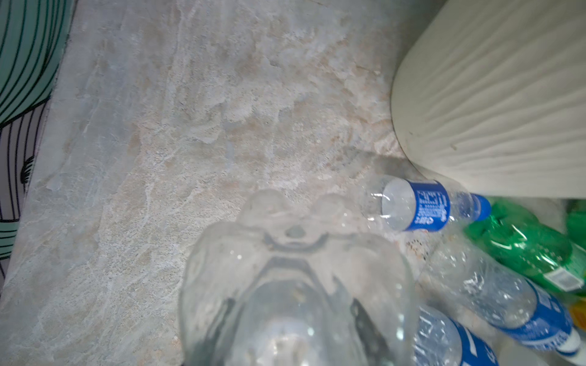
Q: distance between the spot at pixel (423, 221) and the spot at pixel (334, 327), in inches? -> 7.1 in.
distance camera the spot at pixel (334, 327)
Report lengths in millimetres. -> 80 mm.
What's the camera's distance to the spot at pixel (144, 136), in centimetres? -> 24.8 cm.
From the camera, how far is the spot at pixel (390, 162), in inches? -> 10.6 in.
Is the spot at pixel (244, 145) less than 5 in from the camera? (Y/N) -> N.
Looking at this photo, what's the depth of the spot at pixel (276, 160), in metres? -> 0.259 m.
